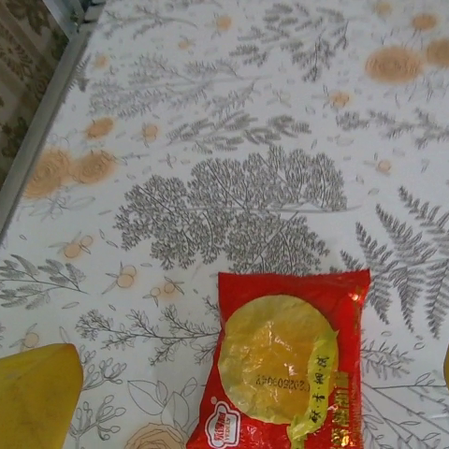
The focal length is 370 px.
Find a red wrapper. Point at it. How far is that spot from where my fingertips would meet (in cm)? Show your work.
Where the fingertips would meet: at (261, 358), depth ≈ 9.4 cm
Red wrapper: at (338, 295), depth ≈ 19.1 cm
Forward = object depth - fingertip depth = 19.1 - 9.4 = 9.7 cm
Right of the fingertips ≈ 4.2 cm
Down from the fingertips ≈ 0.2 cm
Total distance = √(forward² + right² + down²) = √(9.7² + 4.2² + 0.2²) = 10.6 cm
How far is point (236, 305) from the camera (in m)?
0.196
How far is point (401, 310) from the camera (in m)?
0.199
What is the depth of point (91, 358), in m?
0.212
